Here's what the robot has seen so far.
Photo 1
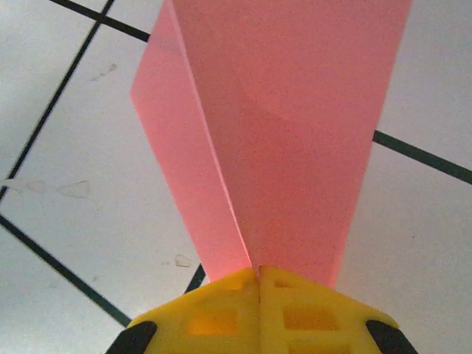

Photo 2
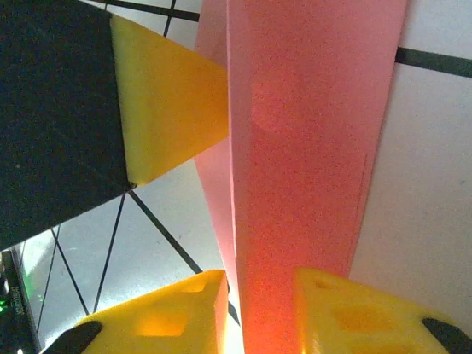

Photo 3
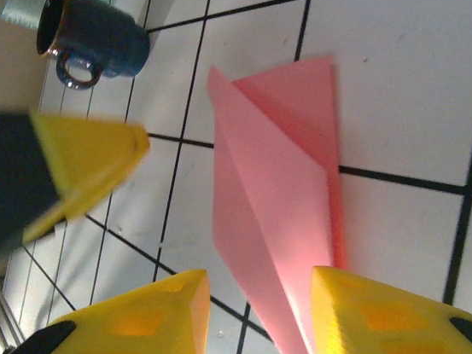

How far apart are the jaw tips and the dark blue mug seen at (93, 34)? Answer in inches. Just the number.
10.5
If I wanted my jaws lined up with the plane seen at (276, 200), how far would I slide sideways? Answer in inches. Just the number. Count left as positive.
-0.5
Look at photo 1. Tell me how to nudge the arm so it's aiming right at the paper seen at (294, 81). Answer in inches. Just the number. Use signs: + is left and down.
[-0.5, -1.7]
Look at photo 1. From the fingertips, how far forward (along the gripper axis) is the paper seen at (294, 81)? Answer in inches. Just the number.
2.1
